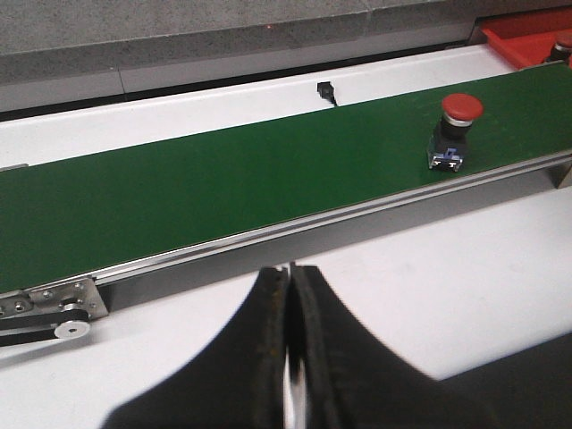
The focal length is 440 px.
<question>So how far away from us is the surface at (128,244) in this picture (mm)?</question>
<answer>Approx. 391 mm.</answer>
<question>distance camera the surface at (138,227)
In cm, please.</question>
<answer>Approx. 40.3 cm.</answer>
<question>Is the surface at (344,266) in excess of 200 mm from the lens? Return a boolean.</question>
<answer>True</answer>
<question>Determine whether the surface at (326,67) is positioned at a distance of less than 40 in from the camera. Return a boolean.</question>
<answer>True</answer>
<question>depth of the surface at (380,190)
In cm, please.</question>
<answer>Approx. 44.1 cm.</answer>
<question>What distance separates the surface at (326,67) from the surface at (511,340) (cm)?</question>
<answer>Approx. 48.2 cm.</answer>
